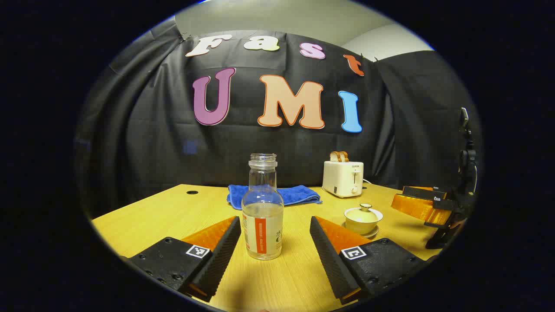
- The blue towel seen at [295, 195] or point [348, 100], which one's closer?
- The blue towel seen at [295, 195].
- the camera and point [348, 102] less than 56 inches apart? Reply YES or NO.
- YES.
- what depth is point [219, 242] at
Use inches.
- 3.4 inches.
- Does point [299, 72] lie beyond 55 inches of the camera? Reply YES or NO.
- NO.
- From the camera, how far is point [286, 64], in inches?
- 22.7 inches.
